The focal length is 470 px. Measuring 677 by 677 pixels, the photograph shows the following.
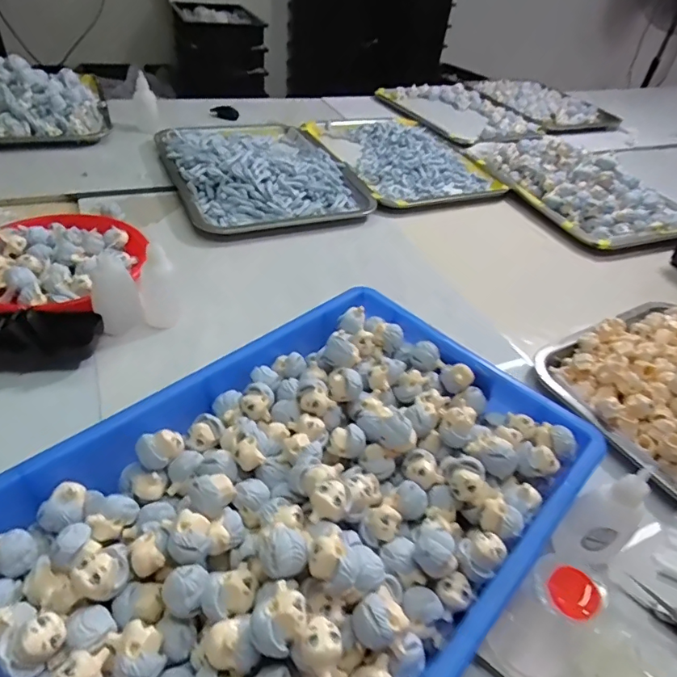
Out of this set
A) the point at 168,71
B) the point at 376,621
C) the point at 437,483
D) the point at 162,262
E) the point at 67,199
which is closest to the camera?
the point at 376,621

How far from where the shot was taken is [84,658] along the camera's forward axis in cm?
21.2

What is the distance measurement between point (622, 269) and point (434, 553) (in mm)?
589

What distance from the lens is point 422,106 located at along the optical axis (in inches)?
45.23

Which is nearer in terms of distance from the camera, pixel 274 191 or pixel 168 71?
pixel 274 191

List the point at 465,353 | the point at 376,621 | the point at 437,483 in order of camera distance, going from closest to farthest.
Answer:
the point at 376,621 → the point at 437,483 → the point at 465,353

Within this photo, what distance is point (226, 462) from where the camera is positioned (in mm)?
299

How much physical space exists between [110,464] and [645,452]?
416 mm

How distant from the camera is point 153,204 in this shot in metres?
0.642

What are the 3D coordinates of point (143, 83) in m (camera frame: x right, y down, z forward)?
(-0.321, -0.420, 0.769)

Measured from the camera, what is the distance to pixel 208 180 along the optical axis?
643 mm

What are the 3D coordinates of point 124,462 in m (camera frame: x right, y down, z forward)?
(-0.147, 0.085, 0.321)

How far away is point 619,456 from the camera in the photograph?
15.18 inches

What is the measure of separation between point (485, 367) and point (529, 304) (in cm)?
47.9

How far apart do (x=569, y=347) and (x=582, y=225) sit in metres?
0.307

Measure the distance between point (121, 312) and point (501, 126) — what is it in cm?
87.7

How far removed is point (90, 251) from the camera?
51.0cm

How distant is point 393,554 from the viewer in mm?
275

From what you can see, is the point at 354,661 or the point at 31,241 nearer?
the point at 354,661

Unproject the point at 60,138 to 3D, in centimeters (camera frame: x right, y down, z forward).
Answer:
(-43.4, -31.2, 72.7)

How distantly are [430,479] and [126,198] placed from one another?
576 millimetres

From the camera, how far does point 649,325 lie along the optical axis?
1.622 ft

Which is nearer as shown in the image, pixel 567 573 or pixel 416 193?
pixel 567 573
